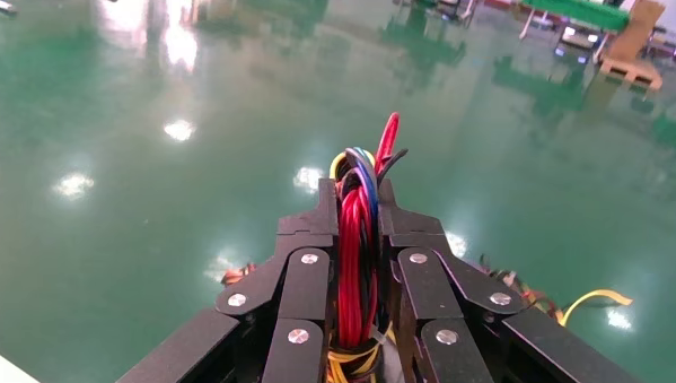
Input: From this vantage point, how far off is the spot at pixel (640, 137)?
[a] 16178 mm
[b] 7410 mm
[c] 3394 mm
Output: c
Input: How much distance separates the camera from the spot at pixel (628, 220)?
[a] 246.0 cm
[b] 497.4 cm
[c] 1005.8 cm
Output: a
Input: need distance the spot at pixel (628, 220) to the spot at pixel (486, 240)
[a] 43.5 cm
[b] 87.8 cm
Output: b
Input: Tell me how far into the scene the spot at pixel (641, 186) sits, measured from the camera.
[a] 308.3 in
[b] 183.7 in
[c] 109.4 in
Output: c
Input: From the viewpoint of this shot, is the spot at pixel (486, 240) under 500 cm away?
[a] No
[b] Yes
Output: b
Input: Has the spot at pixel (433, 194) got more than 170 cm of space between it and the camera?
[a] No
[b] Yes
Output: b
